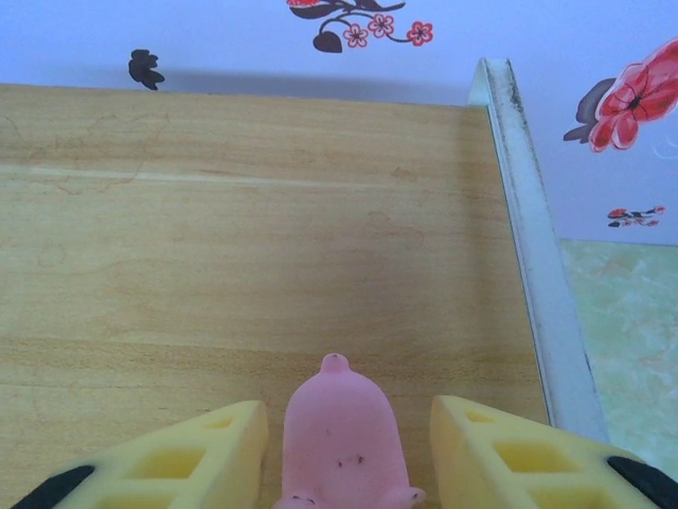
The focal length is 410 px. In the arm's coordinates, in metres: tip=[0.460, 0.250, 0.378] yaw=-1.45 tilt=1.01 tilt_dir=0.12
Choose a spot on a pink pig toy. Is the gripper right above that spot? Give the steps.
Pink pig toy: at (341, 445)
Spot straight below the gripper: (349, 418)
Error right in the image ≈ -0.002 m
Error up in the image ≈ -0.006 m
Image right, in the arm's axes = (cos(yaw), sin(yaw)) = (cos(-1.45), sin(-1.45)) = (0.121, -0.993)
Image up, in the arm's axes = (-sin(yaw), cos(yaw)) = (0.993, 0.121)
Move = error right × image right + error up × image up = -0.002 × (0.121, -0.993) + (-0.006) × (0.993, 0.121) = (-0.006, 0.001) m
New position = tip + move = (0.460, 0.250) + (-0.006, 0.001) = (0.454, 0.251) m
Distance to move = √((-0.006)² + 0.001²) = 0.006 m
Lined up (within 0.02 m)? 0.006 < 0.02, so yes
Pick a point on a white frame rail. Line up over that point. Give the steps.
White frame rail: at (530, 233)
Spot straight below the gripper: (349, 418)
Error right in the image ≈ 0.056 m
Error up in the image ≈ 0.053 m
Image right, in the arm's axes = (cos(yaw), sin(yaw)) = (cos(-1.45), sin(-1.45)) = (0.121, -0.993)
Image up, in the arm's axes = (-sin(yaw), cos(yaw)) = (0.993, 0.121)
Move = error right × image right + error up × image up = 0.056 × (0.121, -0.993) + 0.053 × (0.993, 0.121) = (0.059, -0.049) m
New position = tip + move = (0.460, 0.250) + (0.059, -0.049) = (0.519, 0.201) m
Distance to move = √(0.059² + (-0.049)²) = 0.077 m
Already lined up (within 0.02 m)? 0.077 ≥ 0.02, so no
